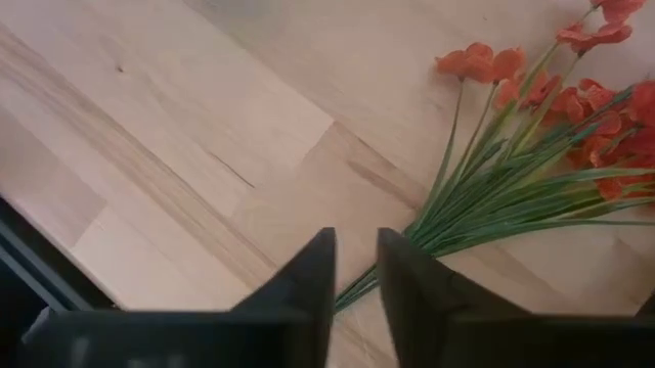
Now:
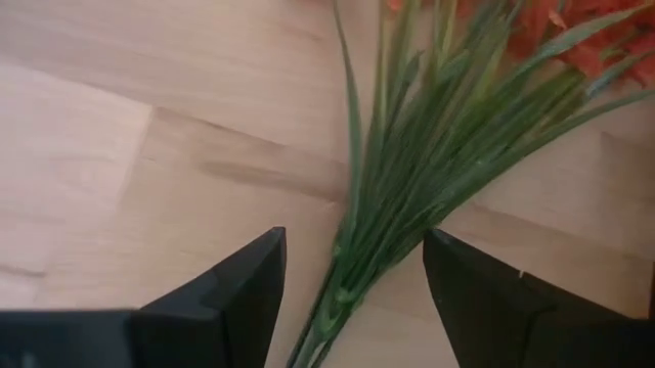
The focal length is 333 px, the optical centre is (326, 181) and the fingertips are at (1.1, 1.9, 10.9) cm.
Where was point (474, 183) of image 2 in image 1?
[497, 233]
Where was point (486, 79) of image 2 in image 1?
[531, 177]
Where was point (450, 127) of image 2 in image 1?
[494, 197]
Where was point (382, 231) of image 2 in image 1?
[431, 238]
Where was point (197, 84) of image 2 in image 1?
[362, 115]
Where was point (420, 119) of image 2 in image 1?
[482, 184]
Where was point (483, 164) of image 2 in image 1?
[507, 224]
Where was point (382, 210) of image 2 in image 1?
[436, 226]
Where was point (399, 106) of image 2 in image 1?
[475, 170]
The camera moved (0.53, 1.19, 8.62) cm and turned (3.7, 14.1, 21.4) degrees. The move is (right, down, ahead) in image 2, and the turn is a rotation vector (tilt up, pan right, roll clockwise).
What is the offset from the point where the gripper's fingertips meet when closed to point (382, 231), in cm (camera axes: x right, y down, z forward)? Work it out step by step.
Match in image 1: (431, 238)
Lens distortion: small, but the parallax is too slight for a reliable depth
Depth by eye ≈ 11.6 cm
Right of the camera = (x − centre x) × depth / focal length = (382 − 326) × 11.6 / 333 = 2.0 cm
Down from the camera = (y − centre y) × depth / focal length = (231 − 181) × 11.6 / 333 = 1.7 cm
Offset = (right, down, depth) − fingertips = (2.0, 1.7, 11.6) − (1.1, 1.9, 10.9) = (0.9, -0.2, 0.7) cm
Would the fingertips close on that exact spot? maybe
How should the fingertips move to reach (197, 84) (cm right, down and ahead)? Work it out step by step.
Match in image 1: (362, 115)
Lens distortion: small
Corrected for the turn = (362, 115) rotated by (-3.7, -14.1, -21.4) degrees = (259, 143)
Shift in x = 259 − 197 = 62 px
Pixels from centre = 259 − 326 = -67 px
Depth = (focal length × move right − pixels from centre × move ahead) / shift = (333 × 0.53 − (-67) × 8.62) / 62 = (176.49 − (-577.54)) / 62 = 754.03 / 62 = 12.2 cm
Right of the camera = (x − centre x) × depth / focal length = (197 − 326) × 12.2 / 333 = -4.7 cm
Down from the camera = (y − centre y) × depth / focal length = (84 − 181) × 12.2 / 333 = -3.6 cm
Offset = (right, down, depth) − fingertips = (-4.7, -3.6, 12.2) − (1.1, 1.9, 10.9) = (-5.8, -5.5, 1.3) cm
Would the fingertips close on that exact spot? no
